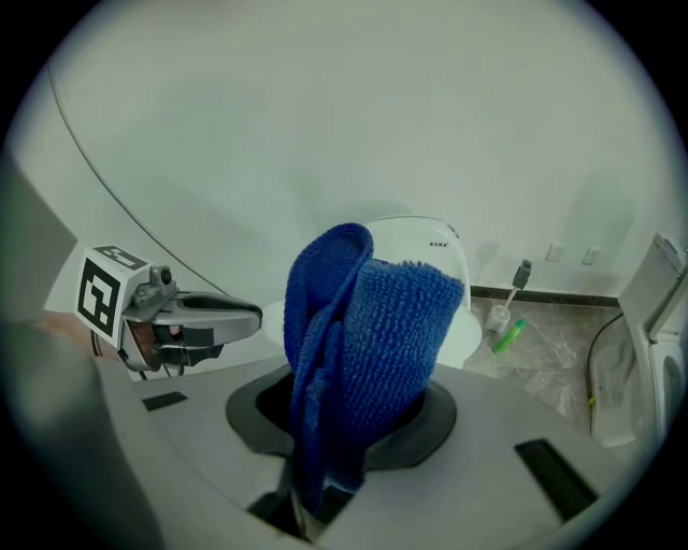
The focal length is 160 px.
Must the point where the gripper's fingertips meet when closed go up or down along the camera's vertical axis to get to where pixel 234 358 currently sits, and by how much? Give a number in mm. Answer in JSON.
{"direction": "down", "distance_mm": 319}

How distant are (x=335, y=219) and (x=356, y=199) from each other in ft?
0.571

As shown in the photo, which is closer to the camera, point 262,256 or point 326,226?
point 262,256

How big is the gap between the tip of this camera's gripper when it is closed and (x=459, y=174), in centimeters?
69.8

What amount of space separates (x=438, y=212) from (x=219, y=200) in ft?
2.875

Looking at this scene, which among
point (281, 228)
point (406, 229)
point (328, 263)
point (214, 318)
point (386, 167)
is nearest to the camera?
point (328, 263)

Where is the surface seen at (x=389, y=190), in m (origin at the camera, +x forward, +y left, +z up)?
(0.629, -0.190, 0.347)

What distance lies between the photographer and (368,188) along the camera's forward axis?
0.659 meters

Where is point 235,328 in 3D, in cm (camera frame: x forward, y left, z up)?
(13.4, 10.3, -5.3)

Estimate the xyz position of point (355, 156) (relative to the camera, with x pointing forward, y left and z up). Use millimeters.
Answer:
(584, -44, 480)

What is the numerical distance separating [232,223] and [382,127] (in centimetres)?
68.5

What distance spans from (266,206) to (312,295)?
0.771 m

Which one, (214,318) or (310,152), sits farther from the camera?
(310,152)

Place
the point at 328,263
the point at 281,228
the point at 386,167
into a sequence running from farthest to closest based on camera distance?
the point at 281,228 → the point at 386,167 → the point at 328,263

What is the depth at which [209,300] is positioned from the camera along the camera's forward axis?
166 millimetres

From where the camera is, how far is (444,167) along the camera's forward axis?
479 mm

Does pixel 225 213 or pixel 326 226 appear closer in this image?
pixel 225 213

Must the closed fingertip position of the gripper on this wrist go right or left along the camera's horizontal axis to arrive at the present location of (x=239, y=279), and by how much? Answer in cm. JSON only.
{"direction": "left", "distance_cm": 43.0}

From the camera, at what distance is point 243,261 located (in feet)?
2.032

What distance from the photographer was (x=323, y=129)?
0.545 m

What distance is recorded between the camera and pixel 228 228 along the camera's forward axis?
1.814 ft

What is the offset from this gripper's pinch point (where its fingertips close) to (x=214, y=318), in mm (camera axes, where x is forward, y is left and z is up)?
(14, 110, 12)

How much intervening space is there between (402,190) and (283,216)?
577 mm

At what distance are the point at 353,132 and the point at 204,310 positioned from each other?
0.727 m

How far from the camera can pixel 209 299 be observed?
166 millimetres

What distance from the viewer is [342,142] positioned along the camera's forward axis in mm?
561

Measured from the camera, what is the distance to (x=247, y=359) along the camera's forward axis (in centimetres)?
63.1
